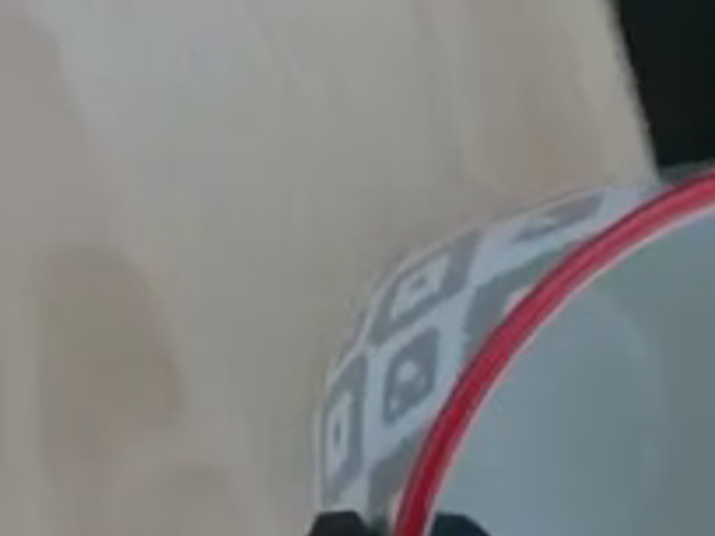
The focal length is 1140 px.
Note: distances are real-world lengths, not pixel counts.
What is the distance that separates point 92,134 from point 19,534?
0.069 meters

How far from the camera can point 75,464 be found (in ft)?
0.626

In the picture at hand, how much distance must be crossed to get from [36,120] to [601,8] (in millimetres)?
101

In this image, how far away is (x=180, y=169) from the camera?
0.193 m

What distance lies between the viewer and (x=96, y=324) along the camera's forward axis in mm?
191

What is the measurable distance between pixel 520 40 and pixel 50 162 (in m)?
0.084

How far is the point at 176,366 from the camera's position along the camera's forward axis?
0.194 meters

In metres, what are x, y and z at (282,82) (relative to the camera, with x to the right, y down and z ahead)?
(-0.013, -0.031, 0.197)

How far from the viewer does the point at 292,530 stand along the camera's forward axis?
0.200 metres

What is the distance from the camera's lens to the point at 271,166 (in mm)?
197

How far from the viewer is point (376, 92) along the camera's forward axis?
0.657 ft

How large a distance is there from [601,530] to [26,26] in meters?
0.121

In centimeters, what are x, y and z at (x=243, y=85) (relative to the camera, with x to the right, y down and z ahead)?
(-2.0, -3.0, 19.5)

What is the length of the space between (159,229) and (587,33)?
8.3 cm

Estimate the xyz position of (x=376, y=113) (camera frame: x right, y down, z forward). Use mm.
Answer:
(3, -26, 200)

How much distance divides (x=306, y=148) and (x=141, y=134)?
28 mm

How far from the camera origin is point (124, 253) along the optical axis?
19.2 cm

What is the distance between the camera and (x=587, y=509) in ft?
0.537
